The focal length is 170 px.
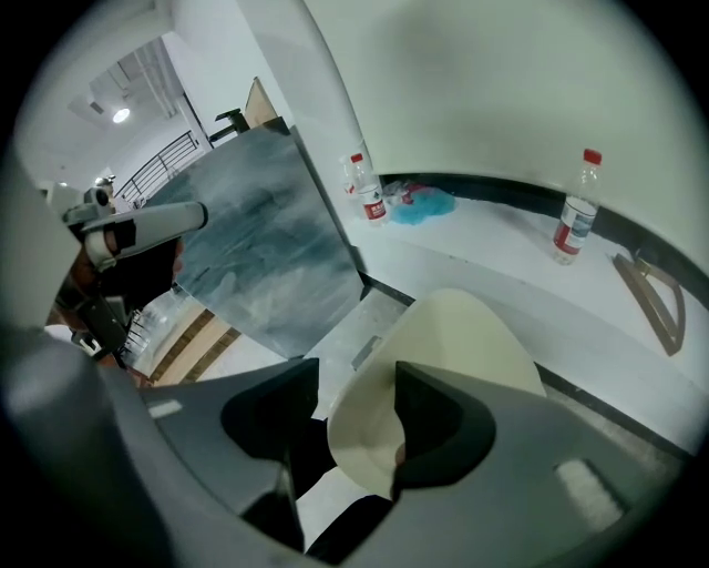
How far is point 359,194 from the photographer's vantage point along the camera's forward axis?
0.461 metres

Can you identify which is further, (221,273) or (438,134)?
(221,273)

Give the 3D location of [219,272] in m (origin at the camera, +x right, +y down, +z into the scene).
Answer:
(-0.390, -0.022, 0.395)

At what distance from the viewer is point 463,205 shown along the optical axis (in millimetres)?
439

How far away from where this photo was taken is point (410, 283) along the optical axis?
57.7 centimetres

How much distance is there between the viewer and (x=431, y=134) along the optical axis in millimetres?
340

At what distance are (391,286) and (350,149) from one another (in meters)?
0.563

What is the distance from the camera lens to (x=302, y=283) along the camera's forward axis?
593 millimetres

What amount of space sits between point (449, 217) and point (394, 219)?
16.8cm

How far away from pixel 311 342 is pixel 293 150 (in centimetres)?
74.7

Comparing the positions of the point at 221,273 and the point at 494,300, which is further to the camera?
the point at 221,273

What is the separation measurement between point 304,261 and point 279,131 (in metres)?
0.411

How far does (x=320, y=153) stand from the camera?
450 millimetres

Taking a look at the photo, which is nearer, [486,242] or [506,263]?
[506,263]

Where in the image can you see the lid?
(471, 332)

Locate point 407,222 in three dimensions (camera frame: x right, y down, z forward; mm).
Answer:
(153, -176, 483)

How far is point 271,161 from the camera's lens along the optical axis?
1.227 feet

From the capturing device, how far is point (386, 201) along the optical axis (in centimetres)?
59.6
